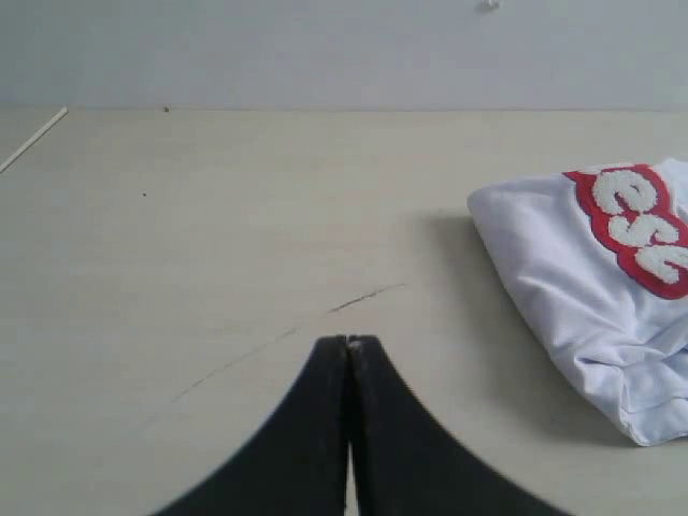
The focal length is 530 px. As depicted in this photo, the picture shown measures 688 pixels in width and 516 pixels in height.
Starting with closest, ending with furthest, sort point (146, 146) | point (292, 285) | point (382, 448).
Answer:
point (382, 448) → point (292, 285) → point (146, 146)

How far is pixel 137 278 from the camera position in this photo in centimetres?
41.5

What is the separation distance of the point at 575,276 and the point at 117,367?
0.311 metres

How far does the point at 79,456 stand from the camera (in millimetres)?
293

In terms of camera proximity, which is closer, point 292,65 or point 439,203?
point 439,203

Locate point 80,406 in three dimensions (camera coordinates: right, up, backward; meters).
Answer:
(-0.156, -0.103, -0.319)

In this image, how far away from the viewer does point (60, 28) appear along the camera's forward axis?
2.050ft

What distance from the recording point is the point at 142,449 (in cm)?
29.6

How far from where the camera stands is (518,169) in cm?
55.7

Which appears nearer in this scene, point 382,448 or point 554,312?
point 382,448

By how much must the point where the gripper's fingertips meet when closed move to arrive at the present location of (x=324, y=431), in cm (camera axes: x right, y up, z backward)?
(-0.4, 0.3, 4.2)

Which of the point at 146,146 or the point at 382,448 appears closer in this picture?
the point at 382,448

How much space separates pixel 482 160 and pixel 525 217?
0.174 m

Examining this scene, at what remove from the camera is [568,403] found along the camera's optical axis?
320 millimetres

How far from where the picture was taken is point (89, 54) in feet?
2.114

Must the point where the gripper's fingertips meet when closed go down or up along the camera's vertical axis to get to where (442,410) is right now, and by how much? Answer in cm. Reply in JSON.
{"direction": "down", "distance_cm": 7.3}

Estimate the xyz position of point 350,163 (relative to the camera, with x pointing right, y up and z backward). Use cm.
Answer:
(0.9, 7.6, -57.0)

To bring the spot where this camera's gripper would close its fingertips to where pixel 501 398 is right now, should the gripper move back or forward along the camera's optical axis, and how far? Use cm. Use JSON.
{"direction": "forward", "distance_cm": 20.4}

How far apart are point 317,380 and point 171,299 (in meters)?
0.326

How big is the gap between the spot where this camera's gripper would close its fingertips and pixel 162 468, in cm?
21.6

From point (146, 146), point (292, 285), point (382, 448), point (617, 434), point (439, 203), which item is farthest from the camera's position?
point (146, 146)

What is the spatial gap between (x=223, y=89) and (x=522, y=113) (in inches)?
15.05

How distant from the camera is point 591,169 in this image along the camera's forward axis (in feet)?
1.419

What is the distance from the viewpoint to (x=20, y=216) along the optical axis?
486 millimetres

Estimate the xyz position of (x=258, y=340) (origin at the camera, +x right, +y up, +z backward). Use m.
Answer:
(-0.057, -0.073, -0.362)

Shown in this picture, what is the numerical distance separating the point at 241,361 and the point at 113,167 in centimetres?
31.9

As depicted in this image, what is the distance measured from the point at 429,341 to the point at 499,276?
0.092 m
